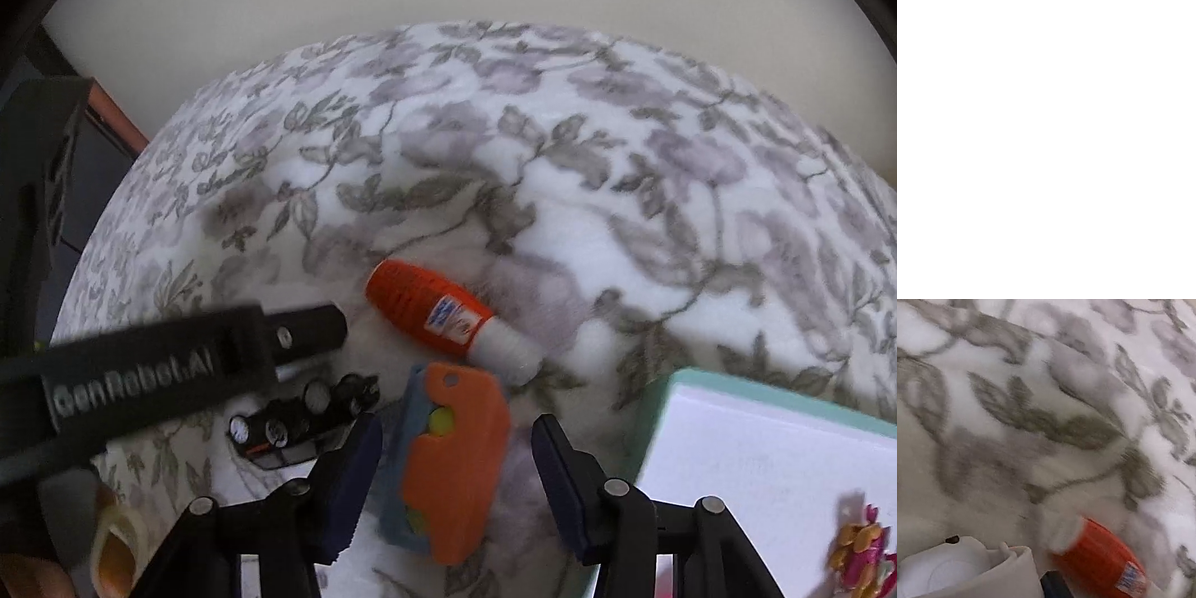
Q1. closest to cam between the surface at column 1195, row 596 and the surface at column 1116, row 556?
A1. The surface at column 1116, row 556 is closer.

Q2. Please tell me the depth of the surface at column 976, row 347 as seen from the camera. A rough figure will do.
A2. Estimated at 6 in.

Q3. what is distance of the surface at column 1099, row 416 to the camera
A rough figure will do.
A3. Estimated at 7 in.

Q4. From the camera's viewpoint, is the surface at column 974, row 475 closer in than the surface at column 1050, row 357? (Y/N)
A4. Y.

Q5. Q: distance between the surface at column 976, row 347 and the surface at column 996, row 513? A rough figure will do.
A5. Somewhere around 3 in.

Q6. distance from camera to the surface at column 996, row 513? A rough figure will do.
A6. Somewhere near 6 in.

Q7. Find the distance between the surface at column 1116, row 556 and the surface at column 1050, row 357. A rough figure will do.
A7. My estimate is 4 in.

